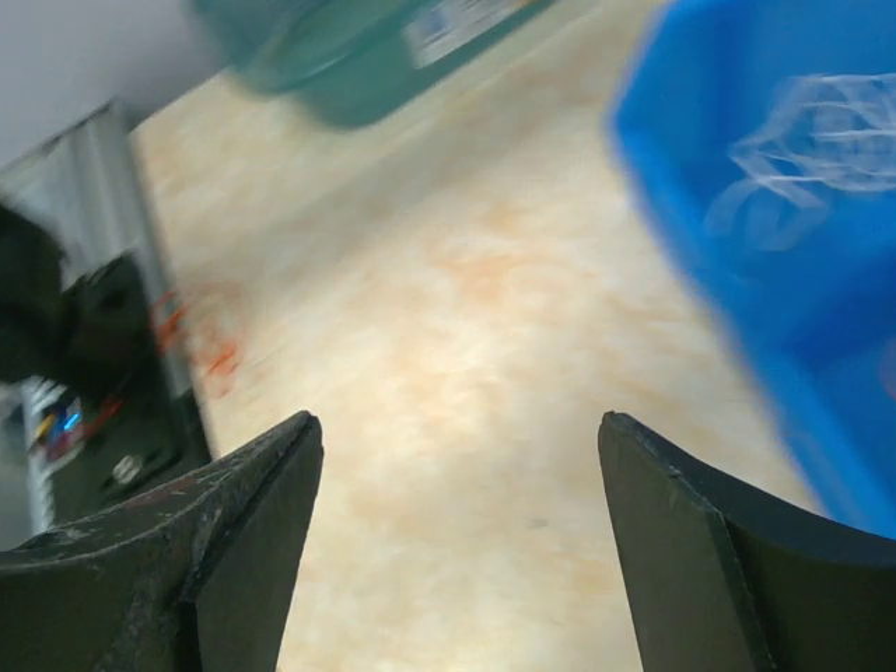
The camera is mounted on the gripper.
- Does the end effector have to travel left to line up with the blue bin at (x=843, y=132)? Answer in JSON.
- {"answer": false}
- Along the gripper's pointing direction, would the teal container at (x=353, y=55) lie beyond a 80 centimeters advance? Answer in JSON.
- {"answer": false}
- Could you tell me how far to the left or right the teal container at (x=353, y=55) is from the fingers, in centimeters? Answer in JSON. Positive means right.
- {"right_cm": -7.9}
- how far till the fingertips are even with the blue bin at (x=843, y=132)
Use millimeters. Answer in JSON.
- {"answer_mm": 233}
